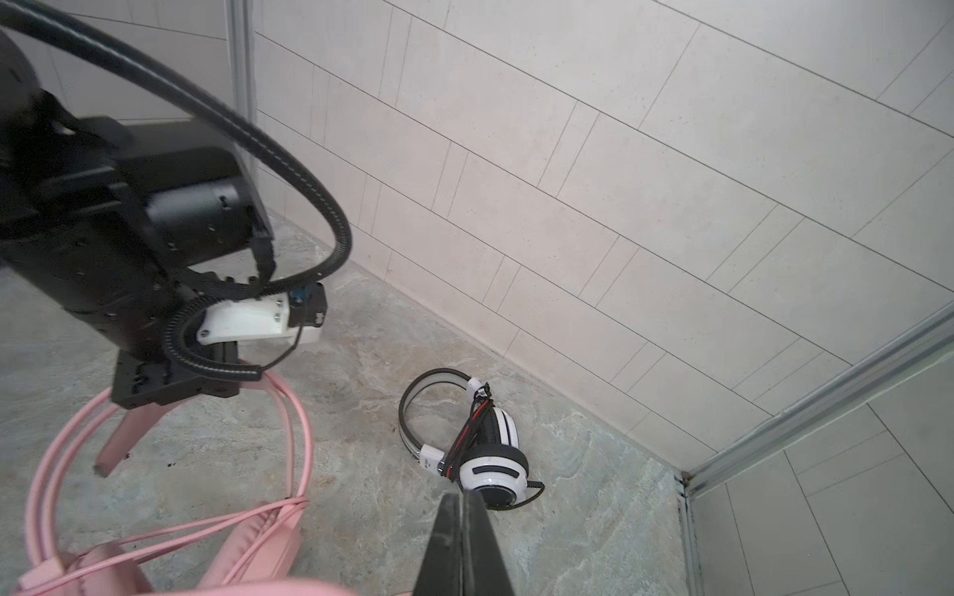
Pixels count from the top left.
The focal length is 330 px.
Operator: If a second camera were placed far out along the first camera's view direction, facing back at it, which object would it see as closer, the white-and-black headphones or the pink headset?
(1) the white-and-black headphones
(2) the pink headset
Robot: 1
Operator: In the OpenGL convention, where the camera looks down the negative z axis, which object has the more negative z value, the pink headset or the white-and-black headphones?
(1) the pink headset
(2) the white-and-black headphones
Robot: 2
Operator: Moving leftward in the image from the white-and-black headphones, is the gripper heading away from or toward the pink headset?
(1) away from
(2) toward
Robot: 2
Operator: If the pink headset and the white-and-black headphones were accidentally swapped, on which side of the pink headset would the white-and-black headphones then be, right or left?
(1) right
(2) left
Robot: 2
